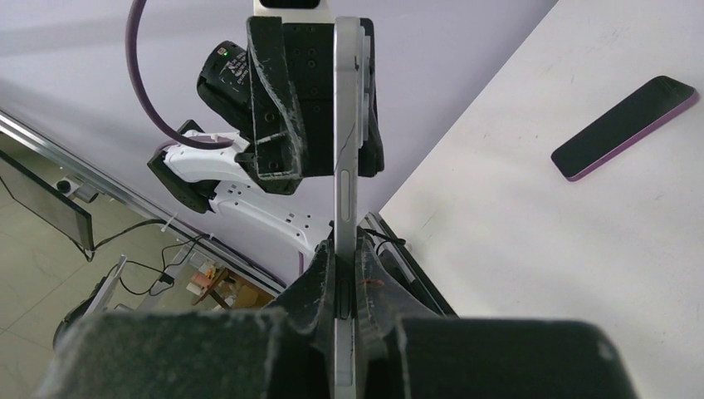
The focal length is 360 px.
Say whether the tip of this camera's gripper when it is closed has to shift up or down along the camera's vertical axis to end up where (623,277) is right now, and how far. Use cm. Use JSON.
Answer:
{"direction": "down", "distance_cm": 4.9}

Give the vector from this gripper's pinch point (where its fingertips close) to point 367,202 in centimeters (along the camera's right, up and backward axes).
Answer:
(3.8, 1.9, -75.7)

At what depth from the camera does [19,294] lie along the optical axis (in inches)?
90.88

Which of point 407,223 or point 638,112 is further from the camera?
point 407,223

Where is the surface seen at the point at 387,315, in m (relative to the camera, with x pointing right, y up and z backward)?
(0.007, -0.023, -0.074)

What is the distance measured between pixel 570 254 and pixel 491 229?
5.22 inches

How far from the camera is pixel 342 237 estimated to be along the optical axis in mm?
120

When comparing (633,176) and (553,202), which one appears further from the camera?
(553,202)

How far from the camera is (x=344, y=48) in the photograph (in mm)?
108

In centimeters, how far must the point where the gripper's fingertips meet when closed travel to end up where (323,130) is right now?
11.7

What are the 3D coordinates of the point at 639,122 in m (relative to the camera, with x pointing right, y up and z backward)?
(0.323, 0.090, -0.400)

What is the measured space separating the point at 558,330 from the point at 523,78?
2.554ft

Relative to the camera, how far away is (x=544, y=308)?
1.193 ft

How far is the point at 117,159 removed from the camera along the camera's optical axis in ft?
2.539

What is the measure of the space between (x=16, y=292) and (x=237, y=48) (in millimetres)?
2979

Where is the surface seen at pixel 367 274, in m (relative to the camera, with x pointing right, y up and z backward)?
(0.004, -0.020, -0.102)

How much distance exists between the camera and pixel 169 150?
49.2 cm

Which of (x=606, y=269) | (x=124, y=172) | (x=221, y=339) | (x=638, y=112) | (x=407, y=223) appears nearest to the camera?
(x=221, y=339)

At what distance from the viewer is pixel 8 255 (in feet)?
7.885

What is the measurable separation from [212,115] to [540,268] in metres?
0.693

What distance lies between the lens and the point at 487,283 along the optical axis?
0.447m

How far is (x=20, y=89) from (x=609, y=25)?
1092 millimetres

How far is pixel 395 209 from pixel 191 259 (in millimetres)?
487

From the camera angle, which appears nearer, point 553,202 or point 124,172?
point 553,202

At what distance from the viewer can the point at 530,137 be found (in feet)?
1.847

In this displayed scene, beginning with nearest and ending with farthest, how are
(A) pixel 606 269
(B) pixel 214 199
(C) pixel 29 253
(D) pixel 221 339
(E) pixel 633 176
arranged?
1. (D) pixel 221 339
2. (A) pixel 606 269
3. (E) pixel 633 176
4. (B) pixel 214 199
5. (C) pixel 29 253

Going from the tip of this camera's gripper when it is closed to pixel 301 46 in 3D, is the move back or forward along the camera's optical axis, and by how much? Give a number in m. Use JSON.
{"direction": "forward", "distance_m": 0.090}
